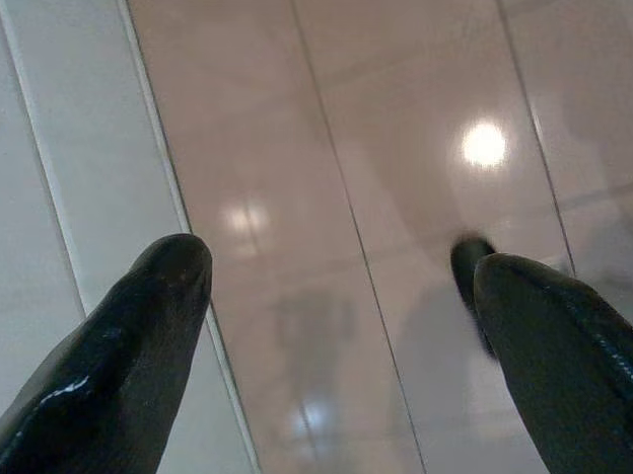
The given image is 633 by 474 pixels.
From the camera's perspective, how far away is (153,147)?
2.335 ft

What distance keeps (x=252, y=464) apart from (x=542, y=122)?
762mm

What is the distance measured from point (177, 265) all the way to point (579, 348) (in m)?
0.07

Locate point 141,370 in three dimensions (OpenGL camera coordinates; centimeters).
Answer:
(-2.7, -2.1, -6.4)

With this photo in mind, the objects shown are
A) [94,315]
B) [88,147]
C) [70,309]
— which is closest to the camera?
[94,315]

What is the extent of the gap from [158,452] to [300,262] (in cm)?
62.4

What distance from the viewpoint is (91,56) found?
2.045 feet

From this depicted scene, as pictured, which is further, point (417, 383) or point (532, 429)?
point (417, 383)

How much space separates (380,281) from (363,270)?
3.2cm

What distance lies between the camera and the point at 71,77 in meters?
0.57

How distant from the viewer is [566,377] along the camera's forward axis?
0.07m

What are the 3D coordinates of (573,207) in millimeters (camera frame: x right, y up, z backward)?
(373, 43, -590)

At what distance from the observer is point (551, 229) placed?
1.966 ft

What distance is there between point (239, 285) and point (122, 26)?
500 millimetres

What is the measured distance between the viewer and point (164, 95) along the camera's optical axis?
74.7 centimetres

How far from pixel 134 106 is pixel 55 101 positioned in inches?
6.75

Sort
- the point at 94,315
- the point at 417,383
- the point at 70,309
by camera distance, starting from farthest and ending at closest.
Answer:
the point at 417,383 → the point at 70,309 → the point at 94,315

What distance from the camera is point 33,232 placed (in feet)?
1.51

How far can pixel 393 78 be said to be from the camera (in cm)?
63.6

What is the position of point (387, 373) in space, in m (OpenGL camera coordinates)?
(0.117, -0.225, -0.678)

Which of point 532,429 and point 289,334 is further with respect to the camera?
point 289,334

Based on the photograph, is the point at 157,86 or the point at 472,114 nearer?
the point at 472,114

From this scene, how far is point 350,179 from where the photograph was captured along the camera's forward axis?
666 millimetres
